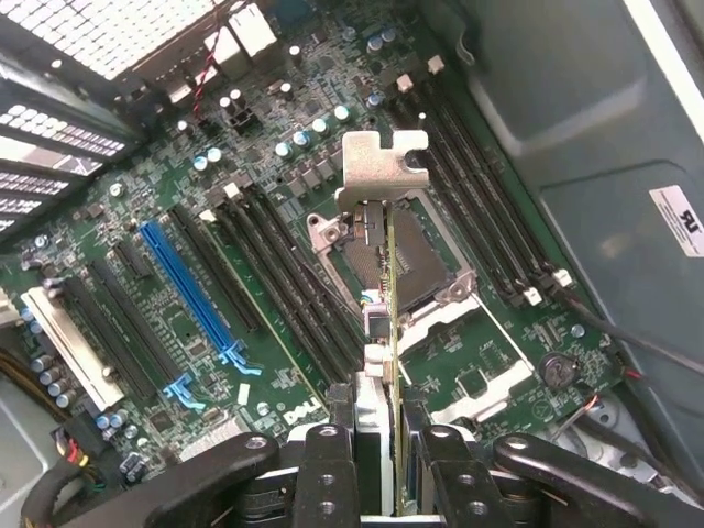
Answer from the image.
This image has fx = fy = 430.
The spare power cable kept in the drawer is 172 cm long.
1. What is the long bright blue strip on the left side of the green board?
It is an expansion card slot.
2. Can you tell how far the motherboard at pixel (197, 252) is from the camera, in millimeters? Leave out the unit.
263
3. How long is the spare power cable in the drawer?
The spare power cable is 172 cm long.
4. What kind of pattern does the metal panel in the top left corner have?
A grid of small holes
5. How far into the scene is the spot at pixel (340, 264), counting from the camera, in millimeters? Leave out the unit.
268
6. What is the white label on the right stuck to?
The grey inner wall of the case
